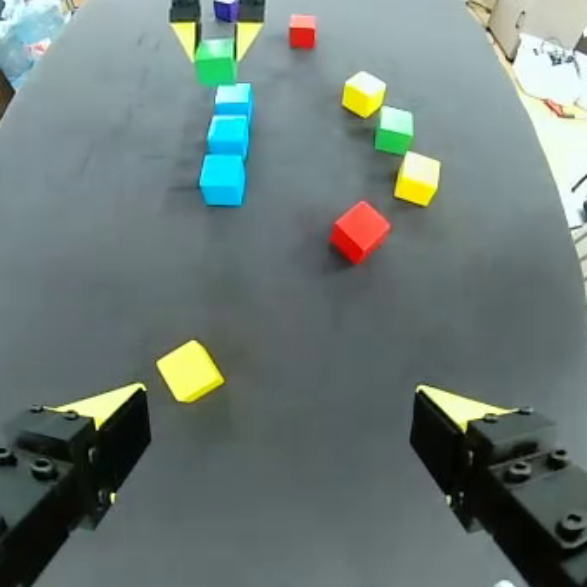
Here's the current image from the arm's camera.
Q1. Working up from the photo's lower edge, would the blue cube near x=221, y=171 be met sooner than the green cube near x=214, y=58?
A1. yes

Q2. With pixel rows counted downward from the top edge, which has the smaller row number, the green cube near x=214, y=58 or the blue cube near x=221, y=171?
A2. the green cube

Q3. Suppose a toss meant for the red cube near x=360, y=231 hit the green cube near x=214, y=58 instead. Did it go wide to the left or right of the target, as seen by the camera?
A3. left

Q4. If you guide a person facing the camera toward the yellow cube near x=190, y=372 by clock directions, with 12 straight ahead, is it closer to 9 o'clock or 3 o'clock?
A4. 3 o'clock

Q5. When the wrist drifts left in the image from above the red cube near x=360, y=231, is it going toward or away from the green cube near x=214, y=58?
A5. toward

Q6. Would tapping the yellow cube near x=190, y=372 from the right move it closer to the middle of the image?
A6. no

